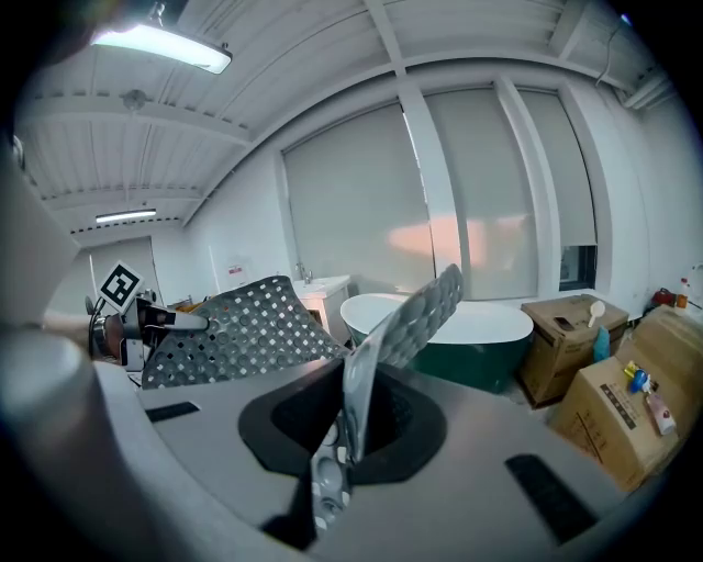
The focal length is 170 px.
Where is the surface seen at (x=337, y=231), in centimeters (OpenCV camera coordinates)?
(-15.5, -51.1, 175.4)

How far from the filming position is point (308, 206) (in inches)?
72.67

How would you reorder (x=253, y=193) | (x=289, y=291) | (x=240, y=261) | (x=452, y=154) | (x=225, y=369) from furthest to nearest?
1. (x=240, y=261)
2. (x=253, y=193)
3. (x=452, y=154)
4. (x=289, y=291)
5. (x=225, y=369)

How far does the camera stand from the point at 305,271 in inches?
79.59

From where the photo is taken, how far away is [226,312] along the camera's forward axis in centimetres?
26.8

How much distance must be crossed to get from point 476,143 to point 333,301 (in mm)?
1926

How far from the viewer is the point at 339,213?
1.703 metres

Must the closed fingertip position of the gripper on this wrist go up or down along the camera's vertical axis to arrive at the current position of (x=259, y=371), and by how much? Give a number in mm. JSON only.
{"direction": "down", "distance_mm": 126}

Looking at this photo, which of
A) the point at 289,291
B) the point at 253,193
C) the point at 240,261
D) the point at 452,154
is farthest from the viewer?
the point at 240,261

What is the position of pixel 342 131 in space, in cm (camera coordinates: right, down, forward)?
(-11.0, -163.2, 148.2)

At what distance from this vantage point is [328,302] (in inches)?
51.64

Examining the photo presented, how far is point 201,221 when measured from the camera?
2.832m

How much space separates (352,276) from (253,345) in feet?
5.019

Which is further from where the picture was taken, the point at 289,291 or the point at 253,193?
the point at 253,193

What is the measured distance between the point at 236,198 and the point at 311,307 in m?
2.277

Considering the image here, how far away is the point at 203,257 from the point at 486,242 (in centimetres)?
490.0

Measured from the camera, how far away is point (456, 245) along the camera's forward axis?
3.929 ft

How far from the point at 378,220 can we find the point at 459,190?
0.797 meters

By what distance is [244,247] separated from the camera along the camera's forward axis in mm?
2253

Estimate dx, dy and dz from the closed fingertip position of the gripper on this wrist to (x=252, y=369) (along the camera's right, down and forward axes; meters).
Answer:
(-0.182, 0.120, 0.156)

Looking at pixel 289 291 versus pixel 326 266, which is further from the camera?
pixel 326 266

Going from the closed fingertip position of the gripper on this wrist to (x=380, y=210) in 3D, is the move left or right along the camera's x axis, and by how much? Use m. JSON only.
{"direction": "right", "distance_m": 0.284}

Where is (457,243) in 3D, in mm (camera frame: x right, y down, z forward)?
(847, -282, 1189)

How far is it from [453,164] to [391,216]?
75.3 centimetres

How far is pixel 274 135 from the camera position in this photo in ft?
5.453

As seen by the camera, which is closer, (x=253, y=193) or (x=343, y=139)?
(x=343, y=139)

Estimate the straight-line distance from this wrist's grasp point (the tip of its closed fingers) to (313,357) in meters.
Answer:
0.278
